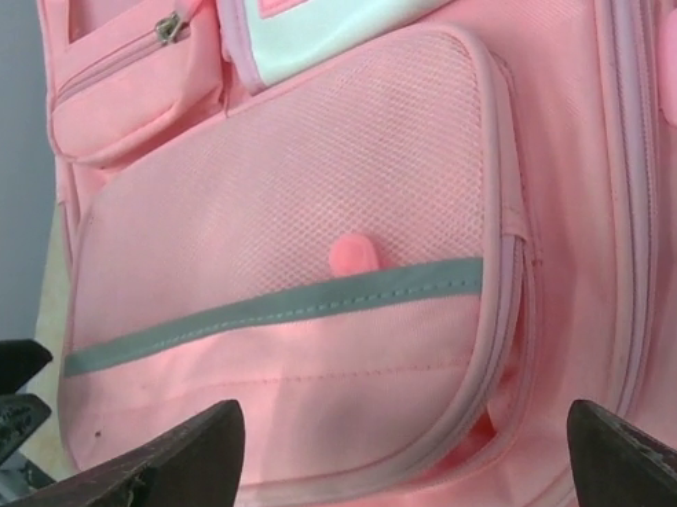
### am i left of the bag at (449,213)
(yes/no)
Yes

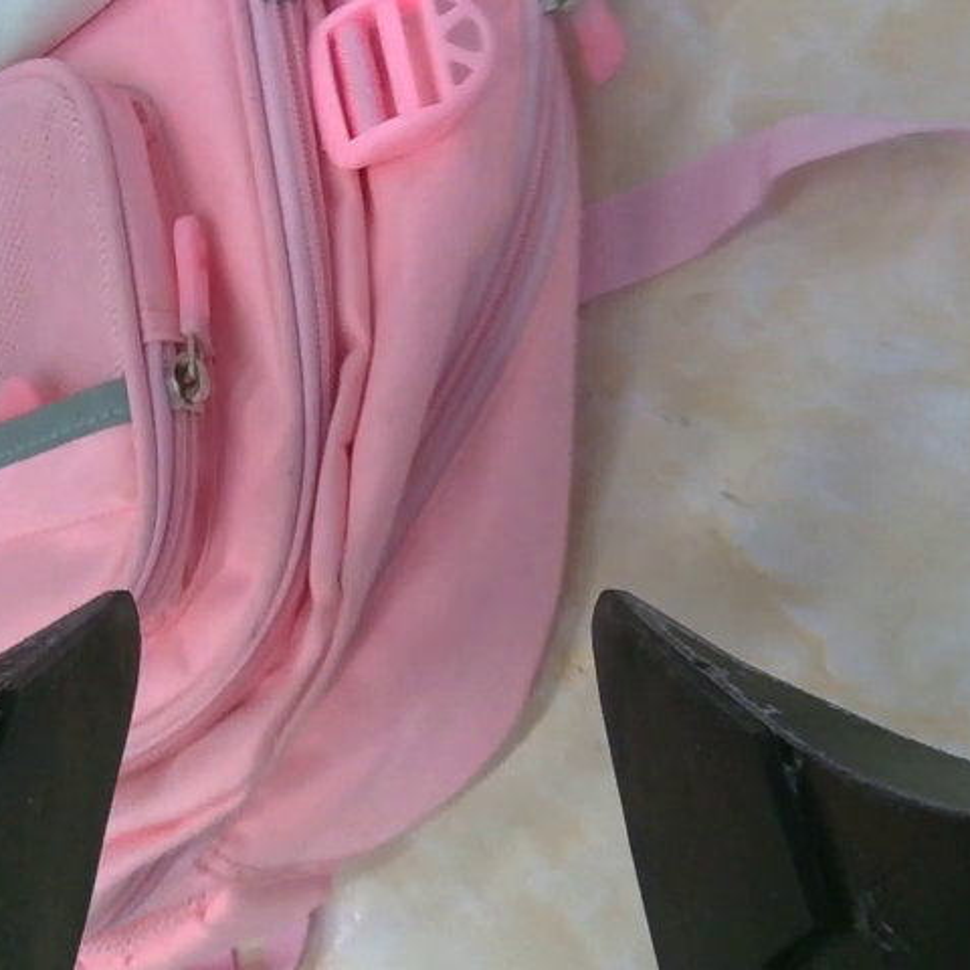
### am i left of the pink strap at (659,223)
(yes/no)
Yes

